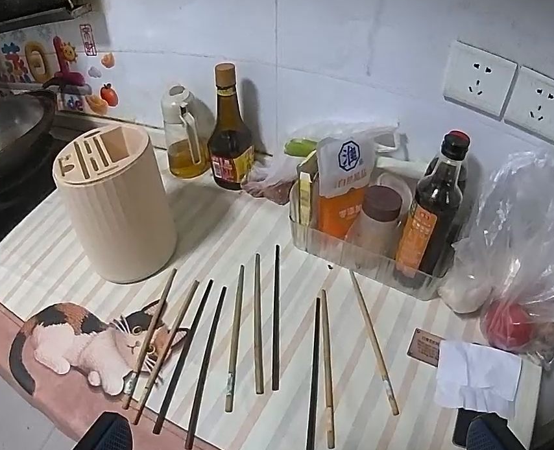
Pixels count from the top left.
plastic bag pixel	(530, 249)
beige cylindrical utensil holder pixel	(117, 208)
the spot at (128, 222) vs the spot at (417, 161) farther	spot at (417, 161)
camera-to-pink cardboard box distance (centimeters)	No pink cardboard box in view
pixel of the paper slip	(478, 377)
